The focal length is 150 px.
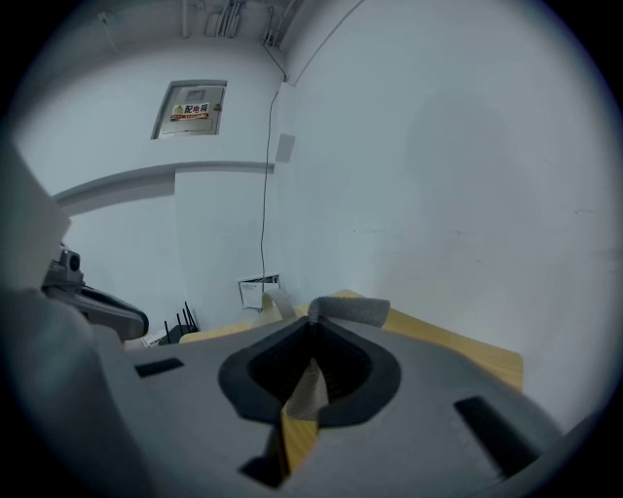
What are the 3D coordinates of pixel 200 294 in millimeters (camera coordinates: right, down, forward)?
(-732, 326, 796)

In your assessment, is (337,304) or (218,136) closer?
(337,304)

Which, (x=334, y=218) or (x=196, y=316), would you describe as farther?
(x=196, y=316)

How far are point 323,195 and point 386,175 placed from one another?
32.5 cm

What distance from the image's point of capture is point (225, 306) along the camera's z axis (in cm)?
87.9

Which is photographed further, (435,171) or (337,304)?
(435,171)

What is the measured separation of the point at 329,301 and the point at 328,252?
0.571m

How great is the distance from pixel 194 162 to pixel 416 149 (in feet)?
3.604

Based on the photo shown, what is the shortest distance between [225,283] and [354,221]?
34.87 inches

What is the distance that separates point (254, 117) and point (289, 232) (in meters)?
0.893

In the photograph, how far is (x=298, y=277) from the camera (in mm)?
1017

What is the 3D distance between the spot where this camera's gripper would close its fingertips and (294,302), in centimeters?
104.9

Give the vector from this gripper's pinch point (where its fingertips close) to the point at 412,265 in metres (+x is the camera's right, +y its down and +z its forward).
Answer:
(0.275, 0.002, 0.241)

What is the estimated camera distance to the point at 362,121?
0.399 metres

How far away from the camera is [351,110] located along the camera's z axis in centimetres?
42.5

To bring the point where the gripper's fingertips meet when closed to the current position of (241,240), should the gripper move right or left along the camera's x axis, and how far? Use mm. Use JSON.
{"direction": "left", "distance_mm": 457}

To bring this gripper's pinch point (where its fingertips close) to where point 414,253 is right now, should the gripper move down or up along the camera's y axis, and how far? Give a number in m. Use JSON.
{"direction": "up", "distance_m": 0.029}

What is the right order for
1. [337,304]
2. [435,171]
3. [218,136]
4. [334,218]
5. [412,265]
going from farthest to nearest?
[218,136]
[334,218]
[412,265]
[435,171]
[337,304]

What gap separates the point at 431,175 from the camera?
0.270m

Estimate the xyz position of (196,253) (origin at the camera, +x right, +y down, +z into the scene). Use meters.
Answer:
(-0.728, 0.057, 0.781)

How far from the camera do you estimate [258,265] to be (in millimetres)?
980

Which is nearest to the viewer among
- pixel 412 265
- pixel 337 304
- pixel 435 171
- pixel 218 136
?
pixel 337 304

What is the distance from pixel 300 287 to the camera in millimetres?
1011

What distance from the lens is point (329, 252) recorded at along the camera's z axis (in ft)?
2.204

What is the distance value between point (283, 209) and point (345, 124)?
2.157ft

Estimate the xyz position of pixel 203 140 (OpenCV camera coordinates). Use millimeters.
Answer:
(-688, -662, 690)

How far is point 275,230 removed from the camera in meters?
1.023
